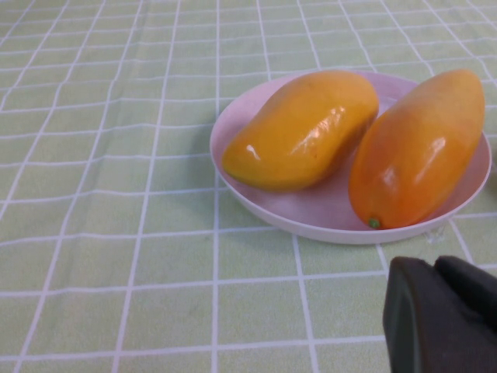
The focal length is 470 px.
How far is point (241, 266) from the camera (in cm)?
26.4
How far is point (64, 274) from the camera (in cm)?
26.7
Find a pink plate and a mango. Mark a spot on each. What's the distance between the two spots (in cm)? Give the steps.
Pink plate: pixel (318, 213), depth ≈ 29.0 cm
Mango: pixel (311, 124), depth ≈ 27.7 cm
Gap in the image plane ≈ 5.3 cm
Depth gap = 29.0 - 27.7 = 1.3 cm
Distance = sqrt(gap in the image plane^2 + depth gap^2) = sqrt(5.3^2 + 1.3^2) = 5.5 cm
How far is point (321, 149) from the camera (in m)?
0.277
